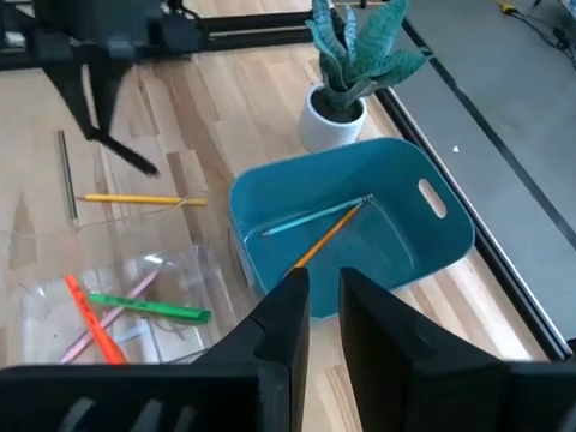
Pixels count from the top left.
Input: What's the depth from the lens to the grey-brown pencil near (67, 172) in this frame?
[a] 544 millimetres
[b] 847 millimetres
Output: a
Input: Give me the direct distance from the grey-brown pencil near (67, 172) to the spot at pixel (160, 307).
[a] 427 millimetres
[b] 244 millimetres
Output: b
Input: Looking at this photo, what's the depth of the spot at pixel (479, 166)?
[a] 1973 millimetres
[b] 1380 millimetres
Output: a
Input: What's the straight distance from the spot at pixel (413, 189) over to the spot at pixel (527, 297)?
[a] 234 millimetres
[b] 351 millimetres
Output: a
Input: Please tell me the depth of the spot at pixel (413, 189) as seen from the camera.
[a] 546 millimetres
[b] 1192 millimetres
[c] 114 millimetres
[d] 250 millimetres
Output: a
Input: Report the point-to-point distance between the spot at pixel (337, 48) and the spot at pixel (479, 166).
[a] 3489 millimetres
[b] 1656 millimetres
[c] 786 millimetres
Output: b
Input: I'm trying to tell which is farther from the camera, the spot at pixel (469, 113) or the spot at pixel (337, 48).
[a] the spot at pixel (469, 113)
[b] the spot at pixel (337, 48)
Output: a
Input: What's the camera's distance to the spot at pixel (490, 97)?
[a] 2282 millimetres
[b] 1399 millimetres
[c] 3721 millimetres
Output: a
